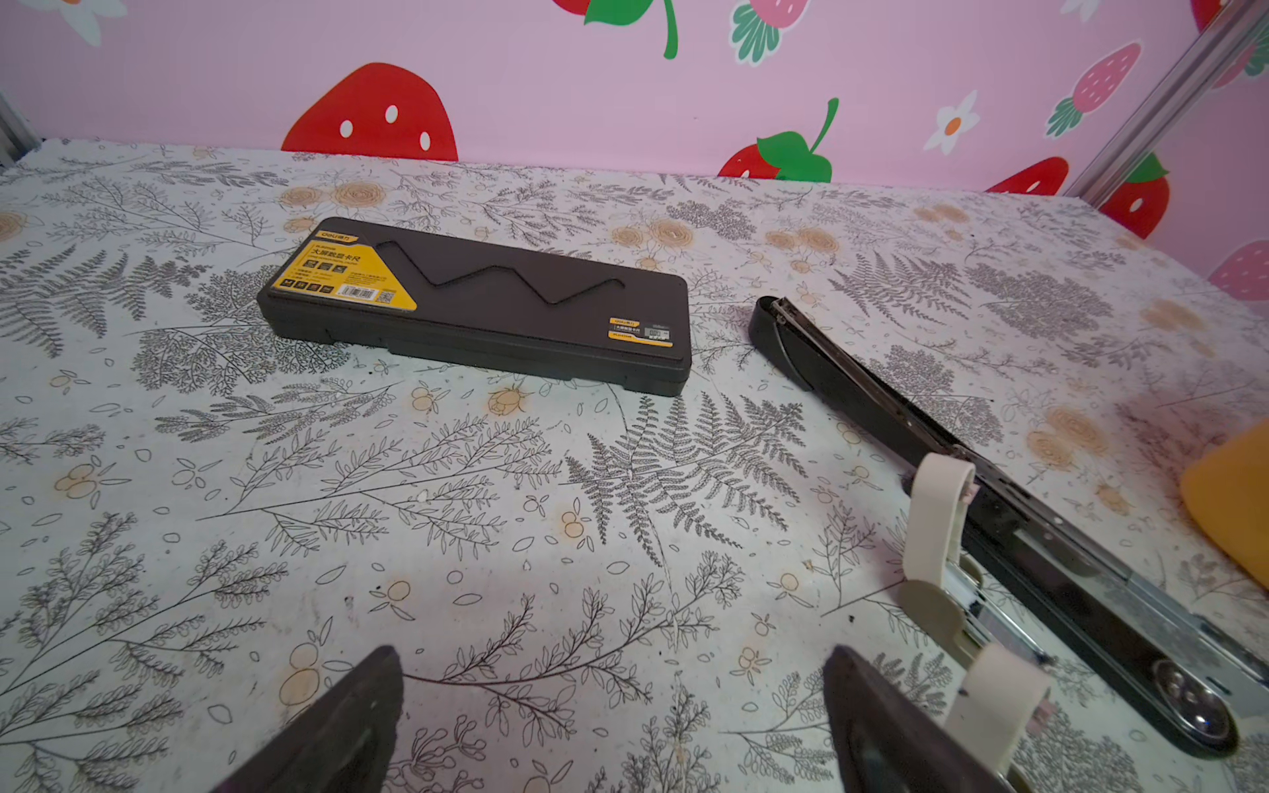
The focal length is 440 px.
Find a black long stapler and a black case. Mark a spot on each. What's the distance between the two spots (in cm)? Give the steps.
Black long stapler: at (851, 398), depth ≈ 27.1 cm
Black case: at (481, 302), depth ≈ 26.6 cm
Gap in the image plane ≈ 23.1 cm
Depth gap = 27.1 - 26.6 = 0.5 cm
Straight-line distance = √(gap in the image plane² + depth gap²) = √(23.1² + 0.5²) = 23.1 cm
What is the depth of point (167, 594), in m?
0.176
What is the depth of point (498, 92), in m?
0.420
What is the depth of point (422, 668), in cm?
17.2
